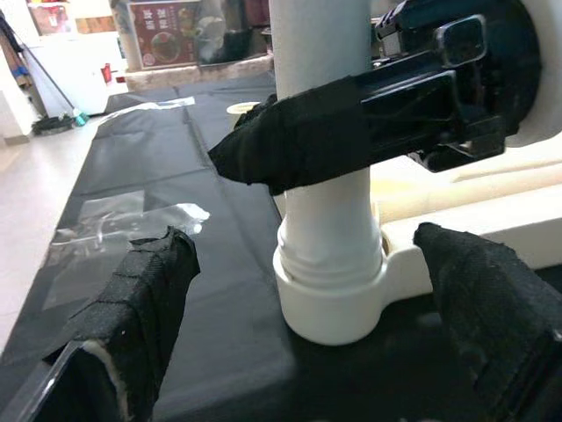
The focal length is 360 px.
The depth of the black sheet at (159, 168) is 40.6 cm.
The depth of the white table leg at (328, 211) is 15.7 cm.
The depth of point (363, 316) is 18.0 cm.
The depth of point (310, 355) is 17.9 cm.
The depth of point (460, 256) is 8.2 cm.
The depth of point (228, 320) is 20.1 cm.
